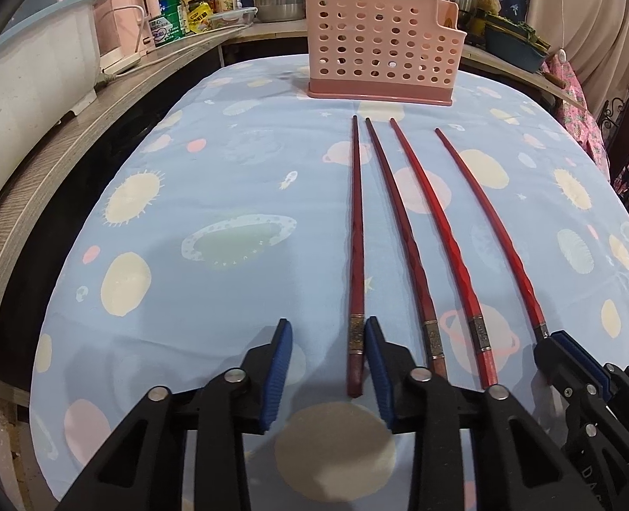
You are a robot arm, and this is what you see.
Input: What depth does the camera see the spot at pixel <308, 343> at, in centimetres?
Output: I'd estimate 12.4 cm.
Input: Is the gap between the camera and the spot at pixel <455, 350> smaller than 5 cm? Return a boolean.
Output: false
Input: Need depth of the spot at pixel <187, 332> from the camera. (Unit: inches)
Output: It's 5.0 in away.
